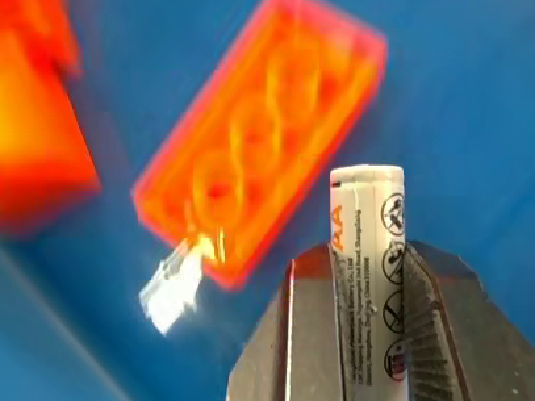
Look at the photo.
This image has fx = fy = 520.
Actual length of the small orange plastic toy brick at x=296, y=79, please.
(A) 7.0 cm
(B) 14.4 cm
A
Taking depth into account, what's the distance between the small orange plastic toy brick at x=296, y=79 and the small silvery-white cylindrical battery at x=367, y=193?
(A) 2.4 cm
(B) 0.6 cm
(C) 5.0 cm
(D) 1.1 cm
C
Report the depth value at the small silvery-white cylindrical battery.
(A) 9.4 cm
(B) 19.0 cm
A
